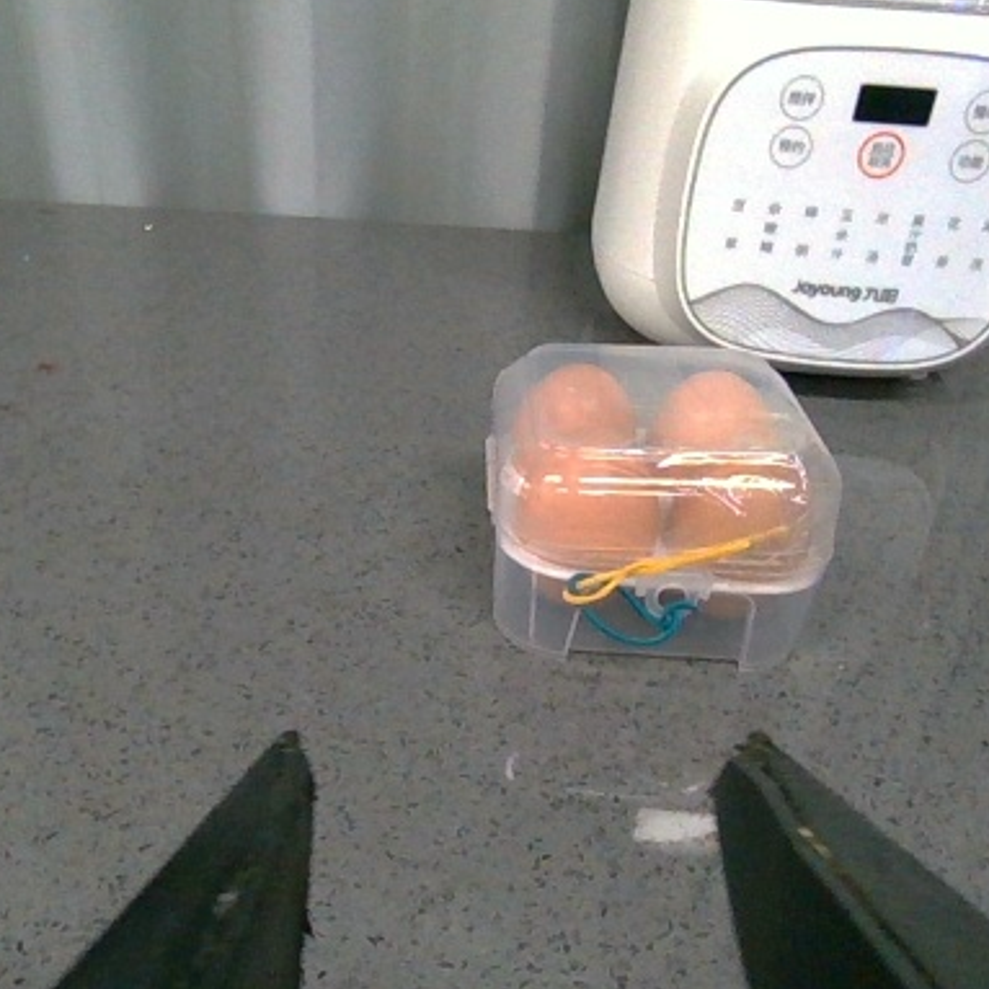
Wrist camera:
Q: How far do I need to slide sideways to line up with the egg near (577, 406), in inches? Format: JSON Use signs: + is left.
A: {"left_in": -1.7}
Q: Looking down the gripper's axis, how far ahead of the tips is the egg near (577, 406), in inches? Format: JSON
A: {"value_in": 9.1}
